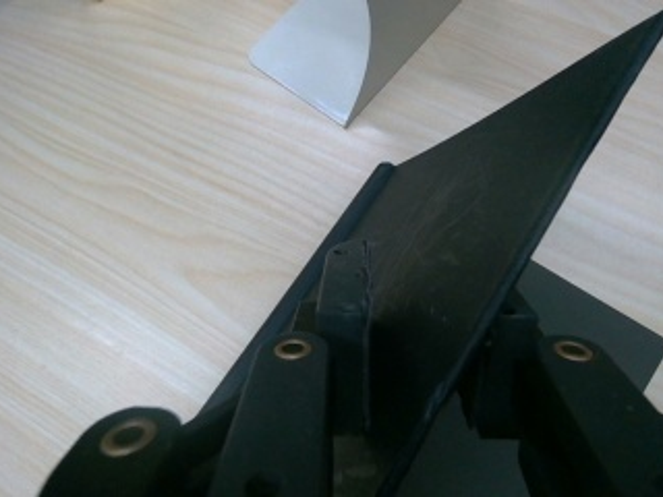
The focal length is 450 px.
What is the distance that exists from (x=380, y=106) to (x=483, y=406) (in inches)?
8.41

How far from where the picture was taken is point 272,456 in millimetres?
52

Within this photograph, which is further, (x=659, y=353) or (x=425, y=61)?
(x=425, y=61)

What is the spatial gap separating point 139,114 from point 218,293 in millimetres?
125

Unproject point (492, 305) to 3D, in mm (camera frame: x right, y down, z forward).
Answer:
(26, 9, 70)

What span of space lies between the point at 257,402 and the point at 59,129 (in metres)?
0.292

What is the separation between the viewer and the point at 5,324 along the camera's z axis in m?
0.259

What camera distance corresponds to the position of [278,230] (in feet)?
0.814

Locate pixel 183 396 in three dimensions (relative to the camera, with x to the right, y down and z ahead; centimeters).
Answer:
(-7.4, 7.5, 23.3)

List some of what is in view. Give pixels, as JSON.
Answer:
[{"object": "raised cover", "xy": [492, 208]}]

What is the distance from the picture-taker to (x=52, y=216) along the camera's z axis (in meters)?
0.273

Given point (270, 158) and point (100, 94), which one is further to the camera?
point (100, 94)

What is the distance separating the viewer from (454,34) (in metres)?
0.264

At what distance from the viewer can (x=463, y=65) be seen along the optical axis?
258mm

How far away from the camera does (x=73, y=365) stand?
246 millimetres

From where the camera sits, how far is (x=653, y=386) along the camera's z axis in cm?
19.8

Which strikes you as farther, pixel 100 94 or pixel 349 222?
pixel 100 94

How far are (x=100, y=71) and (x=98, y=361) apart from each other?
7.13 inches
